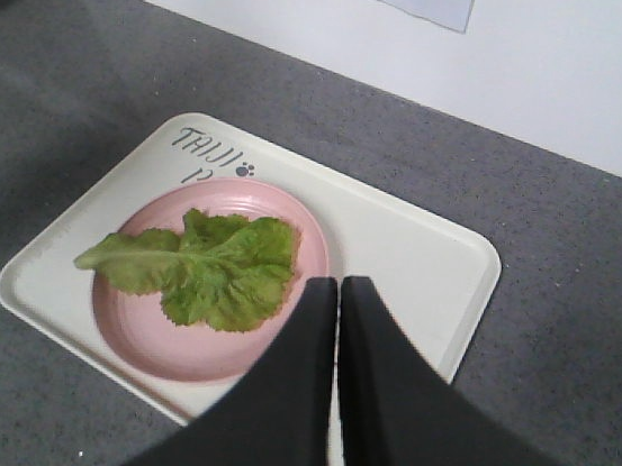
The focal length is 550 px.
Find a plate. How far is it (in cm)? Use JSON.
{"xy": [162, 348], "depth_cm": 45.4}
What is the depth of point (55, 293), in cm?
49.2
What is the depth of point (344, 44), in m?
0.655
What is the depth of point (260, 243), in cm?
49.6
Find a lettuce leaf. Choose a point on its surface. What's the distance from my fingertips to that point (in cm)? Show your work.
Where the fingertips would meet: at (339, 315), depth ≈ 12.0 cm
Lettuce leaf: at (222, 274), depth ≈ 47.4 cm
Forward = object depth - fingertip depth = 47.4 - 12.0 = 35.4 cm
Right of the fingertips ≈ -9.9 cm
Down from the fingertips ≈ 5.4 cm
Straight-line distance = √(forward² + right² + down²) = √(35.4² + (-9.9)² + 5.4²) = 37.2 cm
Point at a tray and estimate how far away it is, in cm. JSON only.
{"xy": [436, 291], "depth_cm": 49.4}
